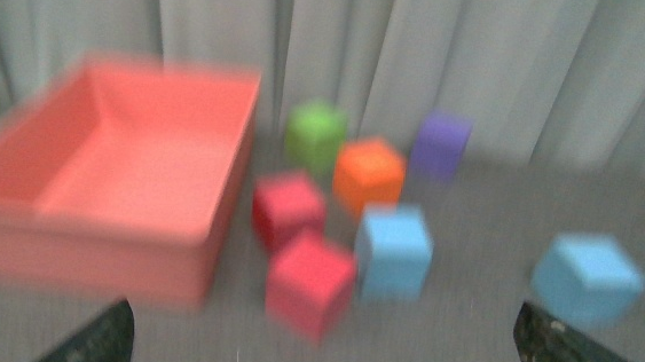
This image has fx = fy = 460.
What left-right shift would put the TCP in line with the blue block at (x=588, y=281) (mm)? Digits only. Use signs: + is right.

+269

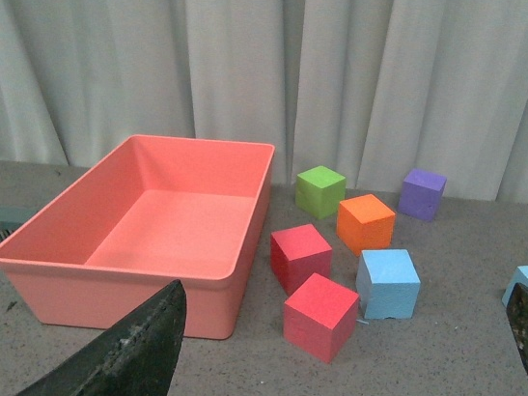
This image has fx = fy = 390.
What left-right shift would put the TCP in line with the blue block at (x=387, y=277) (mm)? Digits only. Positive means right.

+81

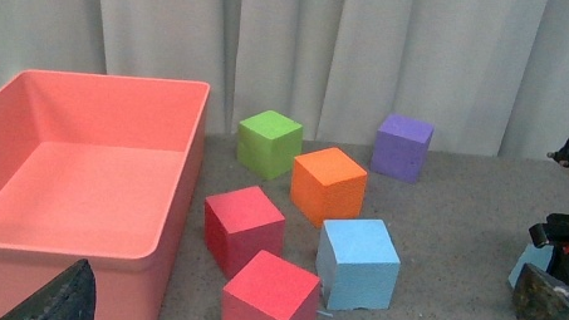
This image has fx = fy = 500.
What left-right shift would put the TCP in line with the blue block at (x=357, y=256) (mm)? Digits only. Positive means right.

+80

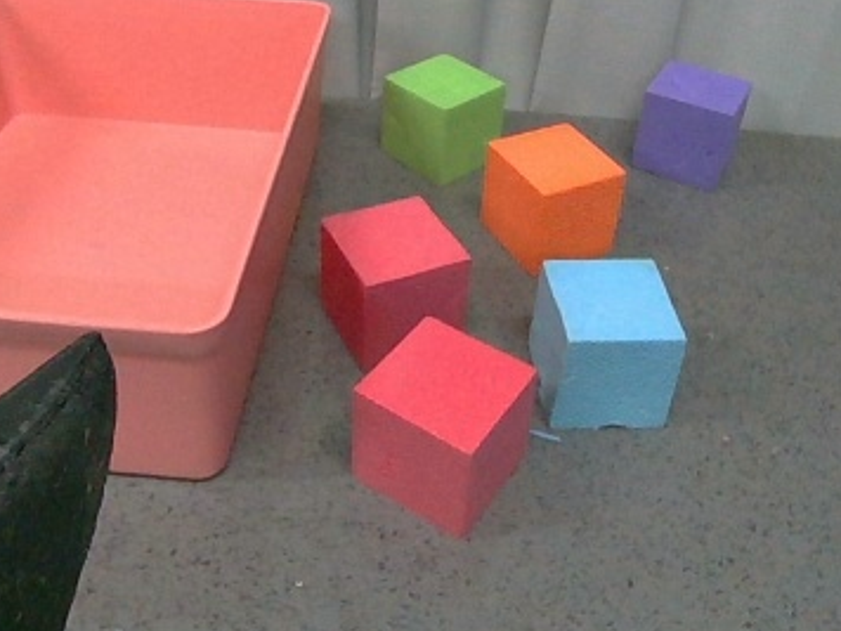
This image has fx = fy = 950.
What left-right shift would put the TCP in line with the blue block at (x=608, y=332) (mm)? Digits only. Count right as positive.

+80

